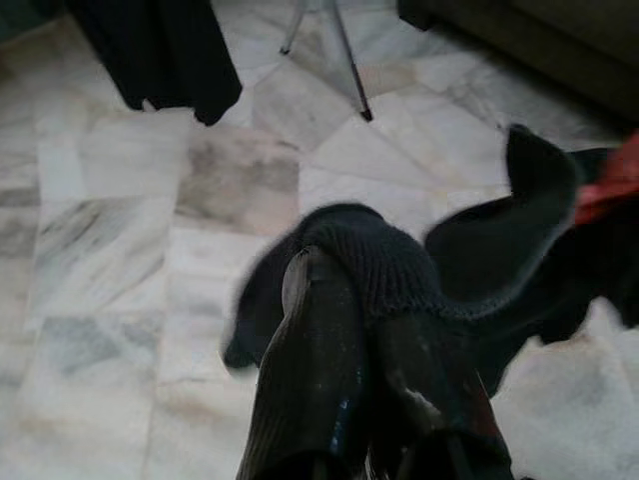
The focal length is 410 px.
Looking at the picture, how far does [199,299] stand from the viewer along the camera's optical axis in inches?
33.94

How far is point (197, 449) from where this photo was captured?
71.8 cm

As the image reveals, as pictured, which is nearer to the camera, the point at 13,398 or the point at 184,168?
the point at 13,398

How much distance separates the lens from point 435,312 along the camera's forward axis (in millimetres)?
63

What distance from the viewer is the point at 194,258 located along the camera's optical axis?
910 mm

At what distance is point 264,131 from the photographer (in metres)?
1.104

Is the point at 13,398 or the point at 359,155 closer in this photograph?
the point at 13,398

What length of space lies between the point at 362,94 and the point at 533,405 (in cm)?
82.3

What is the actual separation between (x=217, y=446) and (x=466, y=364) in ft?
2.561

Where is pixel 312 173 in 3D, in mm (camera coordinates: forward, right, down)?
(1023, -26, -162)

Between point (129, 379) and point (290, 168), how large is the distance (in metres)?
0.597

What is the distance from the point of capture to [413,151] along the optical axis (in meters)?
1.057

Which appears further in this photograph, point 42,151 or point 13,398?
point 42,151

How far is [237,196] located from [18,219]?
541 millimetres

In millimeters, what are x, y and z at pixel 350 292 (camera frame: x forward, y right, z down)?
(67, 5, 9)

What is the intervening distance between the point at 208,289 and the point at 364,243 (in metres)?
0.843

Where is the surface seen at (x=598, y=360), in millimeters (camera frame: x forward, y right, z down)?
(799, 554, 246)

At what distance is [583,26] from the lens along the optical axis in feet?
3.034

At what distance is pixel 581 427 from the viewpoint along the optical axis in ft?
2.407

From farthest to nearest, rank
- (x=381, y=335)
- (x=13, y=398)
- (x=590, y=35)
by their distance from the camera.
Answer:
(x=590, y=35)
(x=13, y=398)
(x=381, y=335)

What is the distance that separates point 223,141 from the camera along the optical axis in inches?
42.87

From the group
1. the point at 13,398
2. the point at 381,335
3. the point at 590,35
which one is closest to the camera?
the point at 381,335

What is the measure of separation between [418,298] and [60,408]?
0.925 meters
